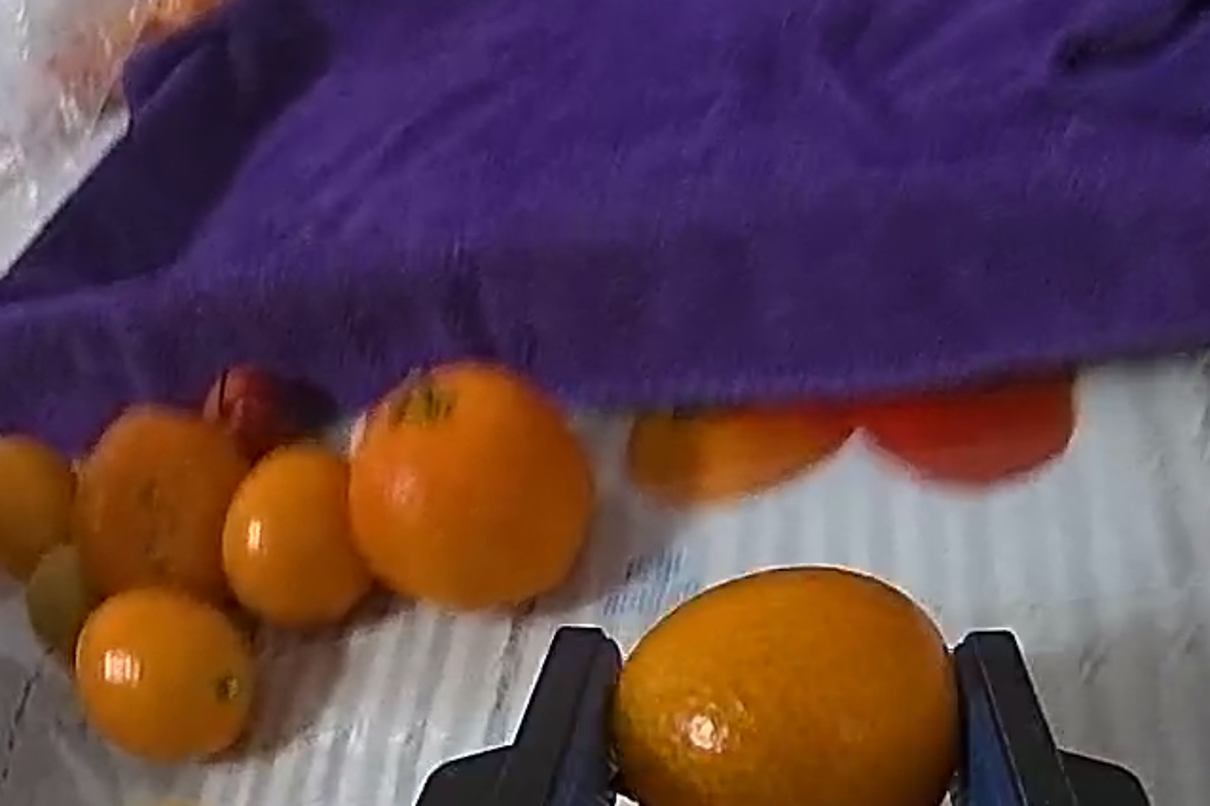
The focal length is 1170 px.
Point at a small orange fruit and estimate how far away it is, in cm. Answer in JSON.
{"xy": [471, 476], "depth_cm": 18.2}
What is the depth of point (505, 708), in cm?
18.4
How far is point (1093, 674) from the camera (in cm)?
16.1
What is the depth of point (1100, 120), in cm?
23.8
